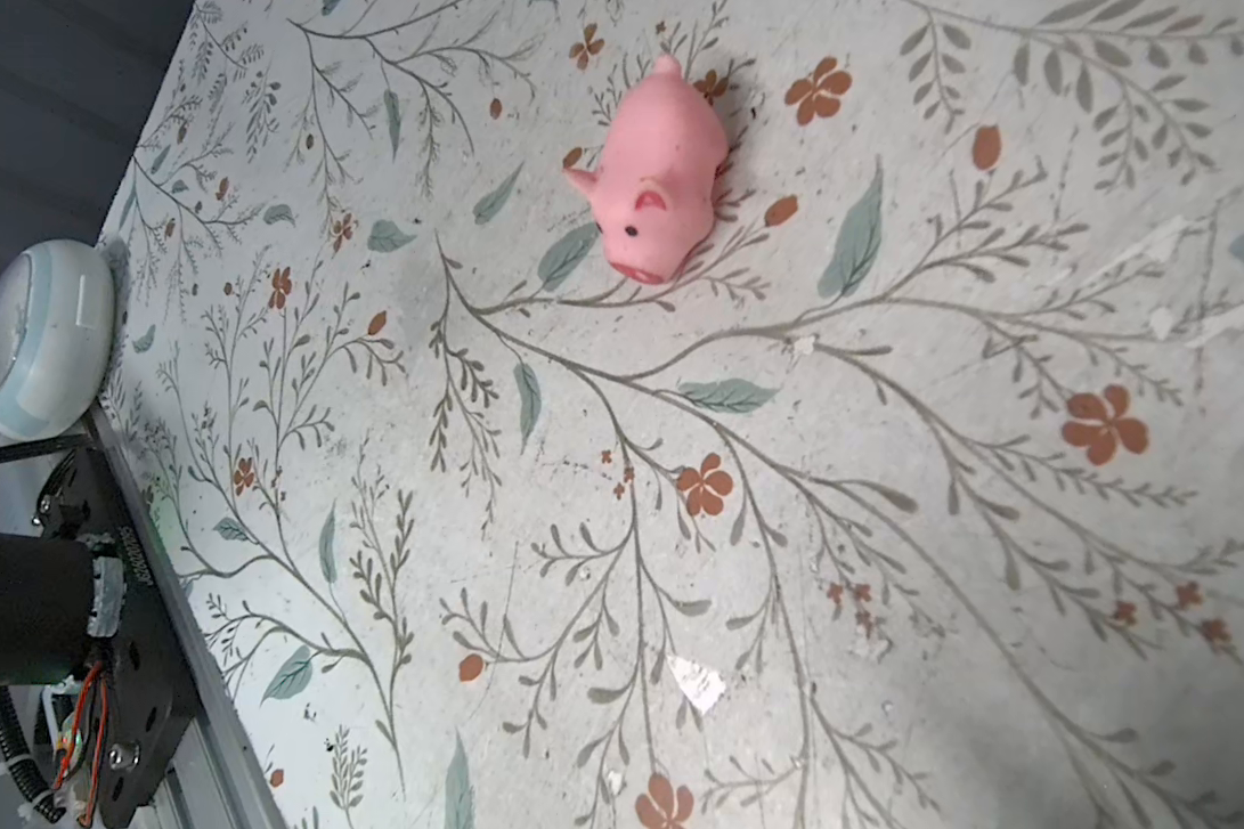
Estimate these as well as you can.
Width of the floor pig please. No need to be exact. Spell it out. four centimetres
